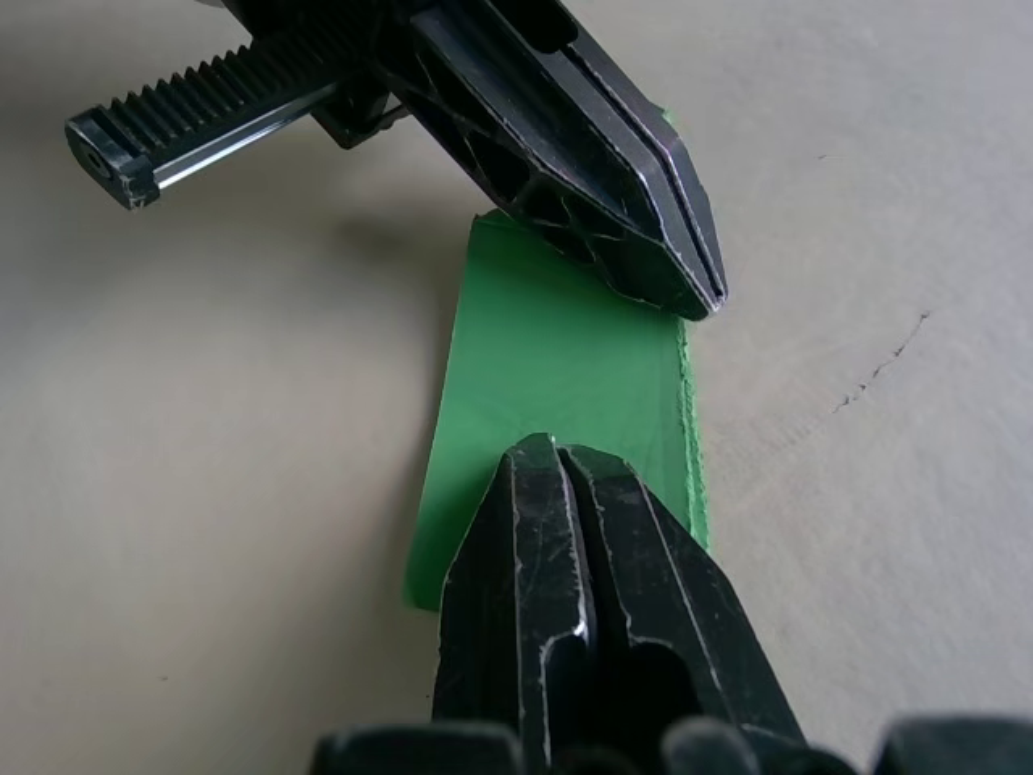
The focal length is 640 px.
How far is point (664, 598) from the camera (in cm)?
6.2
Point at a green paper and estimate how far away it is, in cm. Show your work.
Pixel: (557, 356)
Edges: (441, 407), (699, 456)
Span in the image = √((699 - 441)² + (456 - 407)²) = 263 px
Real span ≈ 4.6 cm
Distance from the camera = focal length · real span / span in the image = 640 · 4.6 / 263 = 11.2 cm
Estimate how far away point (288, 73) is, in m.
0.099
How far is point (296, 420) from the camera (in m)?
0.117
